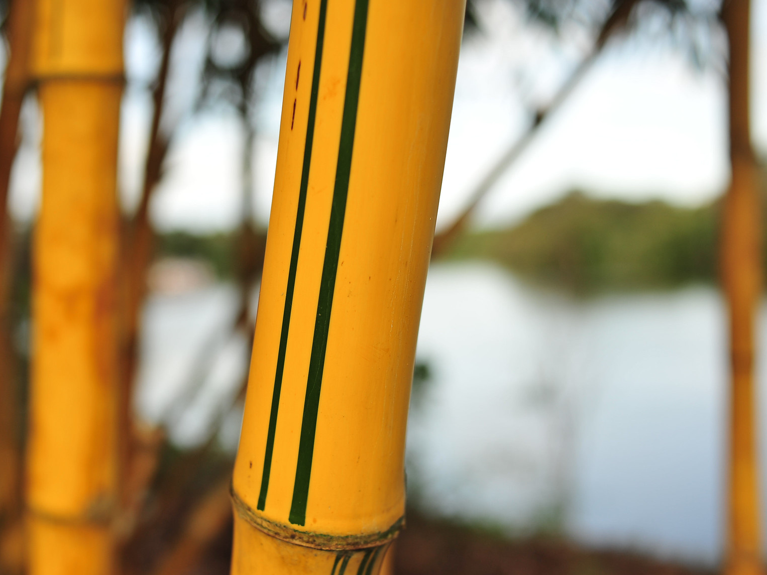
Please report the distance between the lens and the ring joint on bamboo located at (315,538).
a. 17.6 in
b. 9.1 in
a
